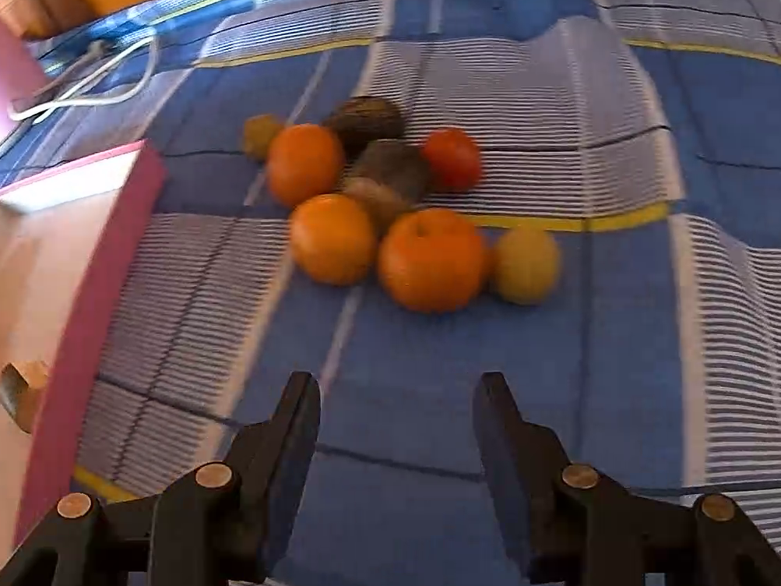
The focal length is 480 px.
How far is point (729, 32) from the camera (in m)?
0.243
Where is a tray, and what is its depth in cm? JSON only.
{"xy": [95, 290], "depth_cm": 20.1}
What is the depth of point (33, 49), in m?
0.501
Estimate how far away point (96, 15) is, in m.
0.479
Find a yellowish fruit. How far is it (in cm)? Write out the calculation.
Location: (527, 264)
Opposite edges: (522, 305), (530, 226)
Apparent span = √((530 − 522)² + (305 − 226)²) = 79 px
Real span ≈ 2.9 cm
Depth = focal length × real span / apparent span = 480 × 2.9 / 79 = 17.6 cm
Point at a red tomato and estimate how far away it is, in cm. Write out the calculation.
Location: (453, 159)
Opposite edges: (443, 128), (463, 192)
Apparent span = √((463 − 443)² + (192 − 128)²) = 67 px
Real span ≈ 2.9 cm
Depth = focal length × real span / apparent span = 480 × 2.9 / 67 = 20.8 cm
